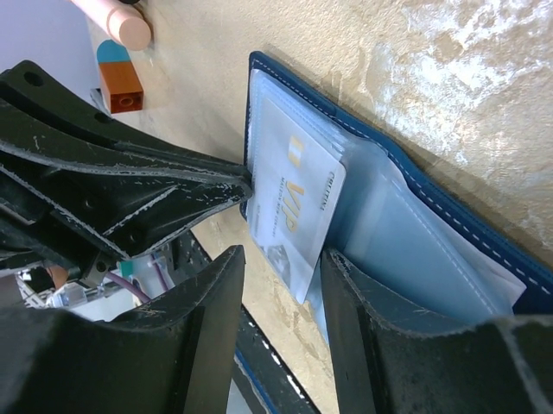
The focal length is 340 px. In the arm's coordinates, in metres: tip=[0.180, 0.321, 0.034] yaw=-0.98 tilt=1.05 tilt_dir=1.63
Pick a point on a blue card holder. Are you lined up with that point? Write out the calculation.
Blue card holder: at (537, 299)
Where the gripper would land, going straight down: (294, 248)
Error right in the picture ≈ 0.087 m
Error up in the picture ≈ 0.024 m (measured parallel to the ground, though from here the point appears below the landing spot)
Picture right, in the arm's axes = (cos(yaw), sin(yaw)) = (cos(-0.98), sin(-0.98)) = (0.557, -0.830)
Picture up, in the arm's axes = (-sin(yaw), cos(yaw)) = (0.830, 0.557)
Move = error right × picture right + error up × picture up = 0.087 × (0.557, -0.830) + 0.024 × (0.830, 0.557) = (0.068, -0.059) m
Goal = tip + move = (0.180, 0.321) + (0.068, -0.059) = (0.248, 0.262) m
Distance to move = √(0.068² + (-0.059)²) = 0.090 m
Lined up (within 0.02 m)? 0.090 ≥ 0.02, so no
